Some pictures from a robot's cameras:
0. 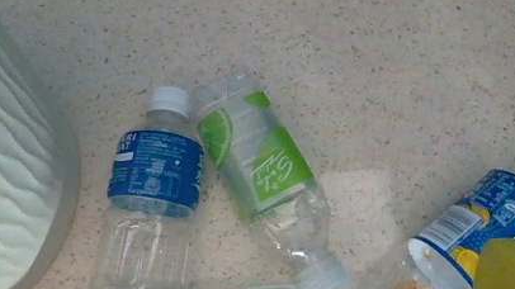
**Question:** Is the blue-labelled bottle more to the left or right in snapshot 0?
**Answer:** left

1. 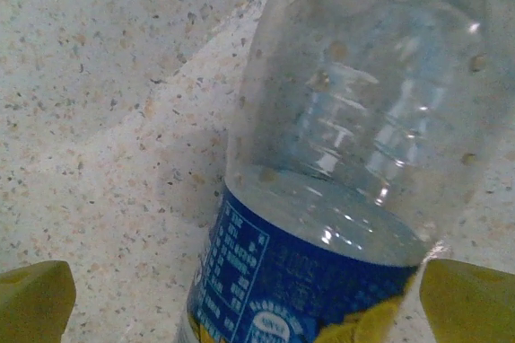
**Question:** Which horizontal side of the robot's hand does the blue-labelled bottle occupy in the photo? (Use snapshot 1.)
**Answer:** right

